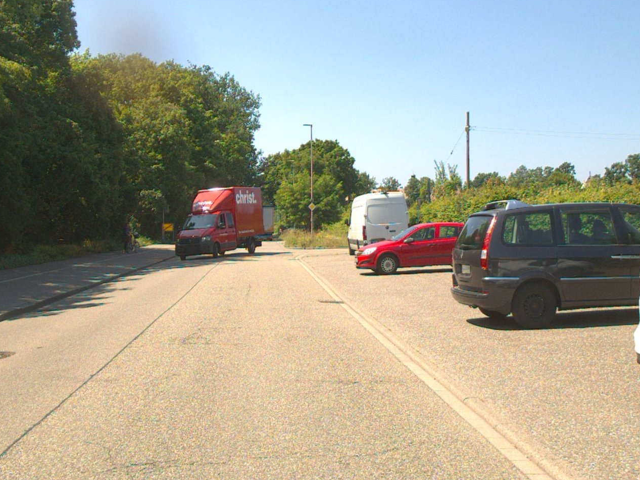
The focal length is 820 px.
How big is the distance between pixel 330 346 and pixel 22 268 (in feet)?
69.8

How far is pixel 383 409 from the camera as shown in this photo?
6.94 m

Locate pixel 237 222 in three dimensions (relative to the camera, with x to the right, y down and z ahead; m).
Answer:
(-4.27, -0.90, 42.09)

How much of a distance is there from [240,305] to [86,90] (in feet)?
110

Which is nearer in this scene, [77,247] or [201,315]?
[201,315]

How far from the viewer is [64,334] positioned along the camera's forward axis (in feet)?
39.6

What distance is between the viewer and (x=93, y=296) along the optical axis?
19706mm

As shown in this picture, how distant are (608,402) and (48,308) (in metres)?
13.1

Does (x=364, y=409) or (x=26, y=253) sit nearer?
(x=364, y=409)

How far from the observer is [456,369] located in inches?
351

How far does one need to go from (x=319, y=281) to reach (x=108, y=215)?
90.0 ft

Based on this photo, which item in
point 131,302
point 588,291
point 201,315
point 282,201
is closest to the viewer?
point 588,291

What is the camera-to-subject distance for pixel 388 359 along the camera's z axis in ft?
31.8

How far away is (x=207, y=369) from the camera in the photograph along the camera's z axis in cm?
891

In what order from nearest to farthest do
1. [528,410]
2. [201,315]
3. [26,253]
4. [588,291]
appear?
[528,410]
[588,291]
[201,315]
[26,253]

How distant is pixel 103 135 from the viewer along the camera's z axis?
4747cm

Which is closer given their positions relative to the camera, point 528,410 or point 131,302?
point 528,410

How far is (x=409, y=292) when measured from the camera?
737 inches

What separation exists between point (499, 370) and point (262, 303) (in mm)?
8275

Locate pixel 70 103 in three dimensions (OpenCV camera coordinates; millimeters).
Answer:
(-13335, -6978, 42982)

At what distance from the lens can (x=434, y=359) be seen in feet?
31.2

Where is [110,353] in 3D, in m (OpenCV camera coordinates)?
(-2.58, 1.34, 10.00)

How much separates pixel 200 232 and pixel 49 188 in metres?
7.67
